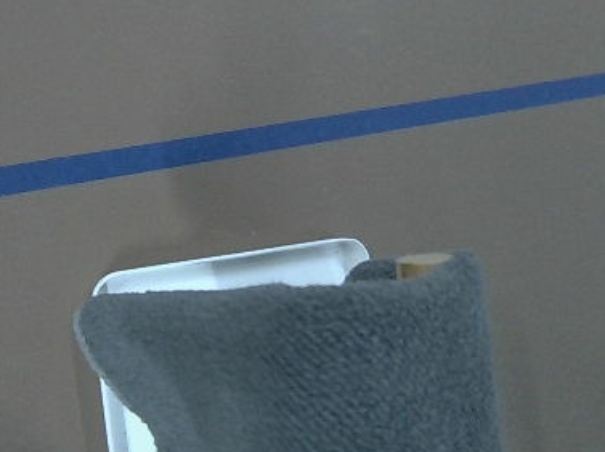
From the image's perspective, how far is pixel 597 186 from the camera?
1.119 ft

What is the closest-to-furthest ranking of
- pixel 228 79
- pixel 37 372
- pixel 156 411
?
pixel 156 411 < pixel 37 372 < pixel 228 79

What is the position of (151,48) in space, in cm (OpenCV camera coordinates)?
(-5.5, -6.4, 26.7)

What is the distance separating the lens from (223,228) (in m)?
0.28

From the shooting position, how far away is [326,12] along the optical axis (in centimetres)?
29.1

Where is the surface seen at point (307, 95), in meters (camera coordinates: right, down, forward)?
(0.002, -0.051, 0.290)

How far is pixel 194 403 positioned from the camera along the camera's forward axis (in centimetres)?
16.6

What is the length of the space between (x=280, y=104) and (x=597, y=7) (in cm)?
16.2

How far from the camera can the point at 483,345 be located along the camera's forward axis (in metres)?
0.18

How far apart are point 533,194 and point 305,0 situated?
0.13m

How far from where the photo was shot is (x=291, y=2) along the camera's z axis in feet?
0.94

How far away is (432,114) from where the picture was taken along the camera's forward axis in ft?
1.02

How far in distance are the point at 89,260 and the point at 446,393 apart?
0.15 meters

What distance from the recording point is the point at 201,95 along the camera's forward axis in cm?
27.4

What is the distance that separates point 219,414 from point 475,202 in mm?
190

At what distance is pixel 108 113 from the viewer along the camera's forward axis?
0.861 ft

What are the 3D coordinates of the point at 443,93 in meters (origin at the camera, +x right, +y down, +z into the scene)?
(0.059, -0.055, 0.311)

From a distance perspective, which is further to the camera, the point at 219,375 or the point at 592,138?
the point at 592,138

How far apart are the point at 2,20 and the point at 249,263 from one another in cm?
12.2

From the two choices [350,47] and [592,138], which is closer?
[350,47]

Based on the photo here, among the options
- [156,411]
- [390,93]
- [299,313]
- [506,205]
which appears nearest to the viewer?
[299,313]

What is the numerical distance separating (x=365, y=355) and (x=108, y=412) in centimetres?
14.8
